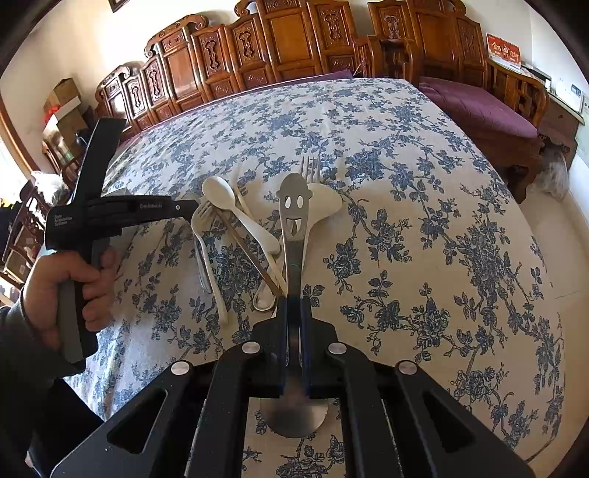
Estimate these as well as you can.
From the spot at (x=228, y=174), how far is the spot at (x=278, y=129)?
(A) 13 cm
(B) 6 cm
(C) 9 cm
A
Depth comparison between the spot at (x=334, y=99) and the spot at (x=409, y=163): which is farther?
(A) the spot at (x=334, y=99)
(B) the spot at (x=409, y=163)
A
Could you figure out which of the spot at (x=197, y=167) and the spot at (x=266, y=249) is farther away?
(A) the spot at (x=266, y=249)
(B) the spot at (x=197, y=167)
B
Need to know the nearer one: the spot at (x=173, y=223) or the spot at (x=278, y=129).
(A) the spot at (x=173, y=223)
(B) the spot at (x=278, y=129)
A
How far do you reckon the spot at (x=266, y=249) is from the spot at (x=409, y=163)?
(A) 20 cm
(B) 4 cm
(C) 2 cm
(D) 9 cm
A
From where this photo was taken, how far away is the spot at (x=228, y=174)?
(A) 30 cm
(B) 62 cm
A
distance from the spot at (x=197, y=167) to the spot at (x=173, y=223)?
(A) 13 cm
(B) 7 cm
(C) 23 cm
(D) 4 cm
A
